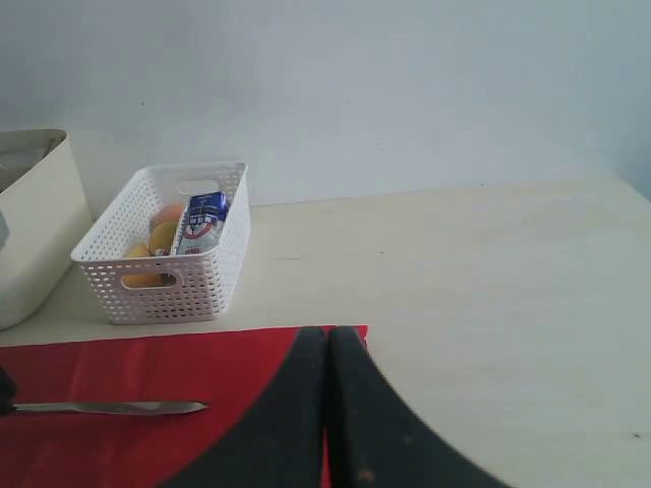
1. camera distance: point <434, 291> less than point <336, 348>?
No.
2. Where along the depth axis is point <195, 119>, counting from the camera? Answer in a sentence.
In camera coordinates, point <195, 119> has a depth of 25 in.
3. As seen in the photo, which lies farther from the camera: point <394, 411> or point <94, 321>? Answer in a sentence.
Of point <394, 411> and point <94, 321>, the more remote from the camera is point <94, 321>.
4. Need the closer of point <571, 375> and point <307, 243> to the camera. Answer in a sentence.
Of point <571, 375> and point <307, 243>, the one in front from the camera's view is point <571, 375>.
